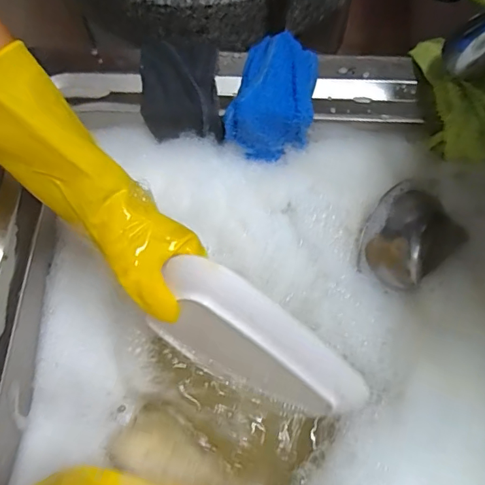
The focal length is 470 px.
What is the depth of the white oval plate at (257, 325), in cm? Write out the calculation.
Edge pixels: (165, 264), (356, 409)
True size ≈ 20.8 cm
Size in pixels = √((356 - 165)² + (409 - 264)²) = 240 px
Distance from the camera = focal length · true size / size in pixels = 470 · 20.8 / 240 = 40.7 cm
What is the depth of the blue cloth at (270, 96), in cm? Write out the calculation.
Edge pixels: (295, 38), (248, 157)
True size ≈ 13.3 cm
Size in pixels = √((295 - 248)² + (157 - 38)²) = 128 px
Distance from the camera = focal length · true size / size in pixels = 470 · 13.3 / 128 = 48.8 cm
